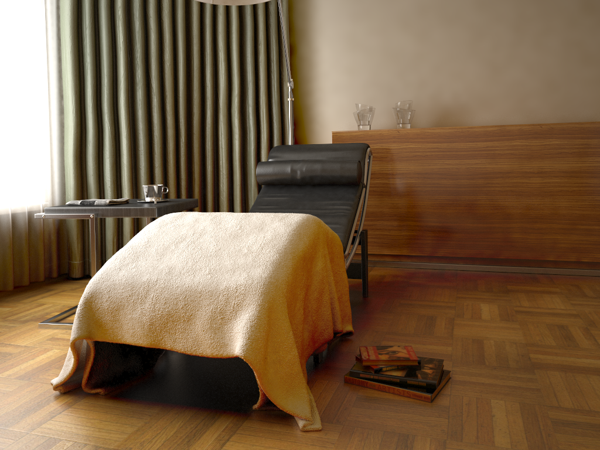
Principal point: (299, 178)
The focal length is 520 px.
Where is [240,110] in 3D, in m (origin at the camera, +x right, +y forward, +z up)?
(-0.42, 3.68, 0.48)

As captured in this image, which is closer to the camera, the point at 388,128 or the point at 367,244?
the point at 367,244

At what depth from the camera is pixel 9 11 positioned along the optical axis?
2811mm

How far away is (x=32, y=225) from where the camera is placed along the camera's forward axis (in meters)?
2.95

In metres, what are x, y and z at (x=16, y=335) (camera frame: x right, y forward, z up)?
(-1.17, 2.14, -0.65)

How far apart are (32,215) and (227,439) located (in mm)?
2172

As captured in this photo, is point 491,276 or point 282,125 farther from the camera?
point 282,125

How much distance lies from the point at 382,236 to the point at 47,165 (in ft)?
6.90

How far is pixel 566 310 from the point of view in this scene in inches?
92.7

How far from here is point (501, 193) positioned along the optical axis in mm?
3141

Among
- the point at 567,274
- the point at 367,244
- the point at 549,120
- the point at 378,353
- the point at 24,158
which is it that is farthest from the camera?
the point at 549,120

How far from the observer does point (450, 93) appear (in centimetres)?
363

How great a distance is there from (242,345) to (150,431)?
13.5 inches

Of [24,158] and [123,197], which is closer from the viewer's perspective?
[24,158]

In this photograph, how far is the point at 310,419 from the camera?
1.35 meters

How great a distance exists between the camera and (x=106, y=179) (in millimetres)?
3186

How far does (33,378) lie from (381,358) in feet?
3.74

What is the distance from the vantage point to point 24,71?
2913mm

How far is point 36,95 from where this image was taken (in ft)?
9.63

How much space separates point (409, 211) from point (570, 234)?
0.93 meters

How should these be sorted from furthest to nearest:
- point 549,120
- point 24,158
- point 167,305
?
point 549,120, point 24,158, point 167,305

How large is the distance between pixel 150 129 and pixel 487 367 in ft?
8.07

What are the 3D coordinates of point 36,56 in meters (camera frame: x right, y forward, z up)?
(-1.50, 2.93, 0.69)
